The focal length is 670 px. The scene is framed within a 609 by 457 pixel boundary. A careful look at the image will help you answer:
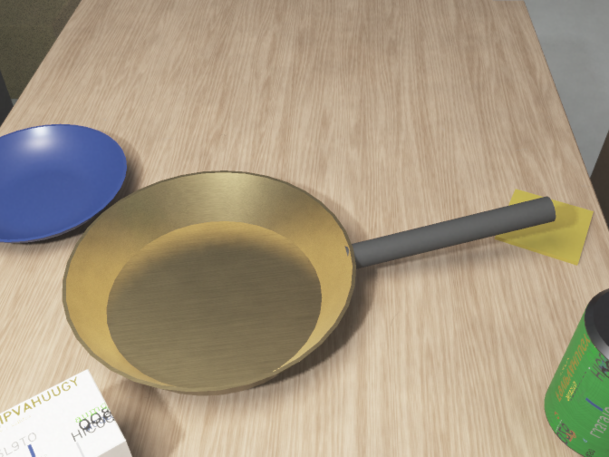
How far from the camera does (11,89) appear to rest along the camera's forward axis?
1851mm

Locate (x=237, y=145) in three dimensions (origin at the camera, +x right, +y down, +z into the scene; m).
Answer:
(-0.073, -0.091, 0.733)

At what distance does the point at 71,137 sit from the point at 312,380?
1.261 ft

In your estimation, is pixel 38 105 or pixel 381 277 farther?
pixel 38 105

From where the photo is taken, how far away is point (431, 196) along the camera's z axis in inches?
26.48

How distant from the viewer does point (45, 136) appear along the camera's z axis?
2.321 ft

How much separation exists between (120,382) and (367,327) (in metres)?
0.204

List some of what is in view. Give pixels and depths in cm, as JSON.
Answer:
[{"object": "pan", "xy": [232, 277], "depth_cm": 59.1}, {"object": "bowl", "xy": [34, 183], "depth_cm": 68.2}, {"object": "tile", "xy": [554, 235], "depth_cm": 62.8}]

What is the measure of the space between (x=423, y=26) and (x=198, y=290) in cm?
53.5

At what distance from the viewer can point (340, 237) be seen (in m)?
0.575

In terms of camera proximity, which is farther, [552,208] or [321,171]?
[321,171]

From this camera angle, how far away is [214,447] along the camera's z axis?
48.1 centimetres

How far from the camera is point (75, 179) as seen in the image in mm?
687

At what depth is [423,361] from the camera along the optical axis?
1.752 ft

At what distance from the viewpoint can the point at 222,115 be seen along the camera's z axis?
2.535ft

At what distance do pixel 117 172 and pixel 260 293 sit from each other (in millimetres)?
208

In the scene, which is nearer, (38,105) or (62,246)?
(62,246)

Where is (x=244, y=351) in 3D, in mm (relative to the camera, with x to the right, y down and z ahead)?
(-48, 99, 535)
